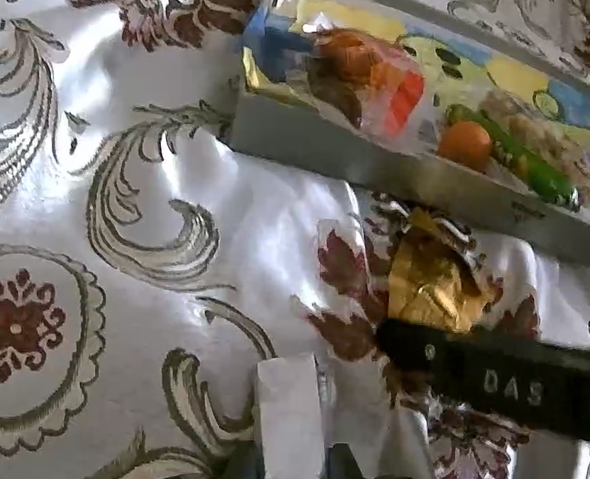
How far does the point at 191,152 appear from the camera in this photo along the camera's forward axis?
0.250 metres

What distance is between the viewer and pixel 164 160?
238 mm

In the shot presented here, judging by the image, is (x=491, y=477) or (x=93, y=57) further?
(x=93, y=57)

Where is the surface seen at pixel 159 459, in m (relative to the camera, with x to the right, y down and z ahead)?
(-0.040, 0.063, 0.142)

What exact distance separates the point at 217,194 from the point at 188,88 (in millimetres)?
89

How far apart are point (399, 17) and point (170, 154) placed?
309mm

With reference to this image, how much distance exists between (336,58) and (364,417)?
0.217 metres

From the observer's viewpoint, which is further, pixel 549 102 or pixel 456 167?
pixel 549 102

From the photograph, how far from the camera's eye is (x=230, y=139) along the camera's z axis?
0.271m

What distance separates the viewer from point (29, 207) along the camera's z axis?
0.195 meters

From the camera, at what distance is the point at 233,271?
0.218 metres

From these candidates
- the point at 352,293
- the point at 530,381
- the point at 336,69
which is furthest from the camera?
the point at 336,69

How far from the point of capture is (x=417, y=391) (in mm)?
202

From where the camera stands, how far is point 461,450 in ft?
0.646

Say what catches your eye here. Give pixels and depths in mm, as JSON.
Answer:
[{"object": "silver foil bar", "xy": [288, 450], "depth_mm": 133}]

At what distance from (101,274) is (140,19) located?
0.598 ft

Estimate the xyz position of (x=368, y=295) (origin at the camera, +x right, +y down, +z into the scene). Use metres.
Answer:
(0.033, 0.025, 0.237)

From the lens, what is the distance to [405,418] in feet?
0.624
